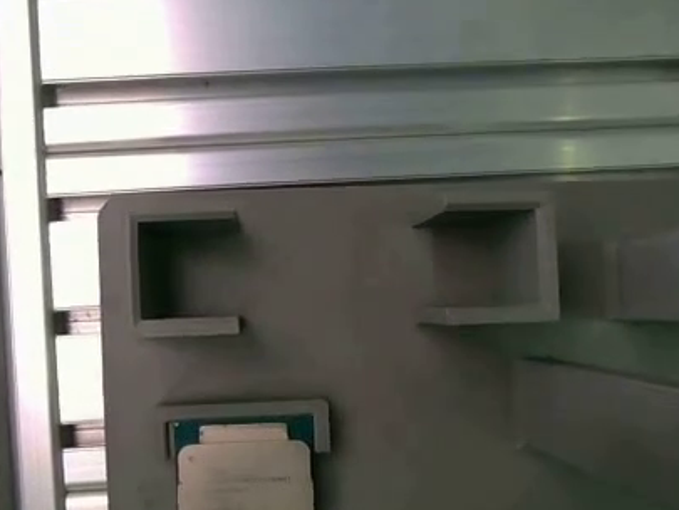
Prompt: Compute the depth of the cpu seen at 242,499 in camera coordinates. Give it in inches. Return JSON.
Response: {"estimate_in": 8.1}

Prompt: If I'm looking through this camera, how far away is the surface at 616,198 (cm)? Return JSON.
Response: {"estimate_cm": 24.8}

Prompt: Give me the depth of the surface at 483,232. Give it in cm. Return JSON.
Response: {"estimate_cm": 23.9}

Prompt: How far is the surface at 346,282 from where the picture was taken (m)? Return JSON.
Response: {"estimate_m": 0.231}

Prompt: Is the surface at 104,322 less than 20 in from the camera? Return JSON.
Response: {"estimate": true}

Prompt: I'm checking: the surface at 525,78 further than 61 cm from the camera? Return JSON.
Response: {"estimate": false}

